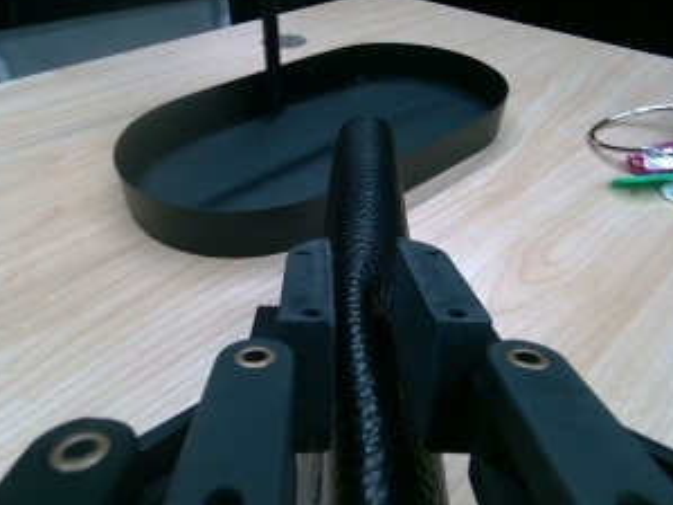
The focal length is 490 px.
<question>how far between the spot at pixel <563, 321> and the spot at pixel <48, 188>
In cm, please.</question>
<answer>30.8 cm</answer>
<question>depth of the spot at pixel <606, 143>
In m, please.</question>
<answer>0.362 m</answer>
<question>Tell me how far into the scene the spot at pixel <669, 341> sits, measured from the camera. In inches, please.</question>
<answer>8.7 in</answer>
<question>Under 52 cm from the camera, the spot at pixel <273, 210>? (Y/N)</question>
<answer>Y</answer>
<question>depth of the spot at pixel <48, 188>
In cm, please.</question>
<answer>30.4 cm</answer>
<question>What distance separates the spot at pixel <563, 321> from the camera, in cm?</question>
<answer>22.9 cm</answer>
